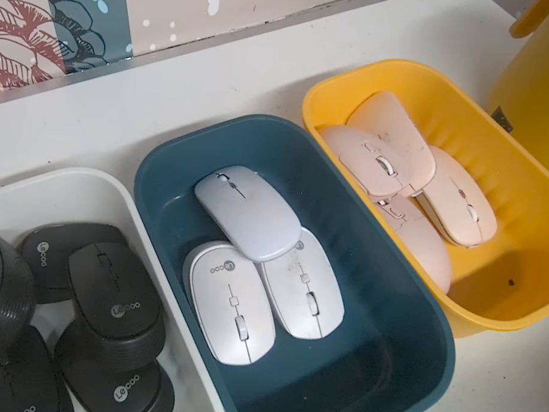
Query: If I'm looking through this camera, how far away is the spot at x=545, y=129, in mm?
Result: 470
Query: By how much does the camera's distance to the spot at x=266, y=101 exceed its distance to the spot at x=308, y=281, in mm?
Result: 142
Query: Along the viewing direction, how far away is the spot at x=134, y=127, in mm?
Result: 419
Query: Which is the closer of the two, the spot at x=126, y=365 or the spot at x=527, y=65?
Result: spot at x=126, y=365
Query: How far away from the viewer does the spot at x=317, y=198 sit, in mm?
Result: 380
